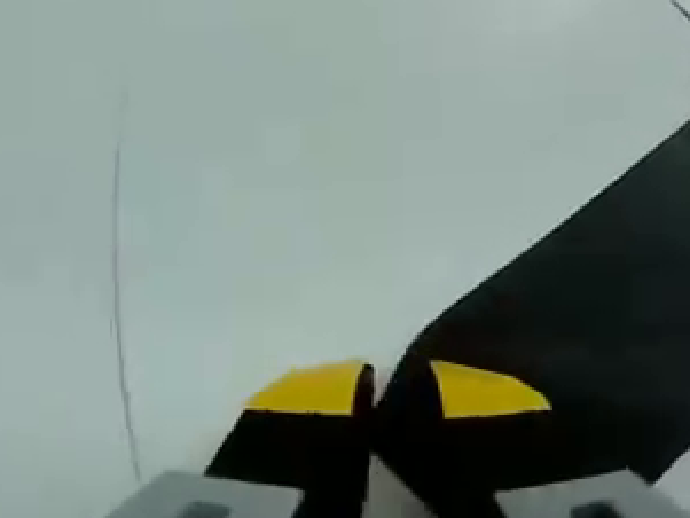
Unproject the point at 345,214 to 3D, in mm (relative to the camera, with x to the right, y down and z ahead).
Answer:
(0, -15, 162)

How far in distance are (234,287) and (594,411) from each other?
0.117 meters

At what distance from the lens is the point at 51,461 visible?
0.109 m

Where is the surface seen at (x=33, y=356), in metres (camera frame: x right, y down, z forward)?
(-0.093, 0.034, 0.122)

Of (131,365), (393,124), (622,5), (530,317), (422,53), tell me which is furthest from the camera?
(622,5)

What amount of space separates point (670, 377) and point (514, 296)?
6.7 centimetres

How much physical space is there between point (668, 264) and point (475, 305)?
9.1 centimetres

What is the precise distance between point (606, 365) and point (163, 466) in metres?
0.136

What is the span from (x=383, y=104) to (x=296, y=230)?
71 mm

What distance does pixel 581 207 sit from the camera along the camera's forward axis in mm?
177

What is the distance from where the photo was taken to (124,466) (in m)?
0.113

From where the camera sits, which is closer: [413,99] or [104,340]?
[104,340]

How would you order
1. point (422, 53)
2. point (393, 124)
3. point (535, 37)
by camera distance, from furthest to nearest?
point (535, 37) → point (422, 53) → point (393, 124)

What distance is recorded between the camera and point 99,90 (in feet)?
0.570

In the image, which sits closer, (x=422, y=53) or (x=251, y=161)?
(x=251, y=161)

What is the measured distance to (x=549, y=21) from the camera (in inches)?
9.91

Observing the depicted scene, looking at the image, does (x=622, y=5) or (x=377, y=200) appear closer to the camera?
(x=377, y=200)

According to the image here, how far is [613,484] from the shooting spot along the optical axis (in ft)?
0.210

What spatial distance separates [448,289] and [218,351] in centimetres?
7.3

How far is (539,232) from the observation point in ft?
0.553

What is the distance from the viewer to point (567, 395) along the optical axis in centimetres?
13.4

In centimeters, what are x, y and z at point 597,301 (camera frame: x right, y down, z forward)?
(8.7, 1.8, 15.3)

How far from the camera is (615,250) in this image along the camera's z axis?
16.6 centimetres
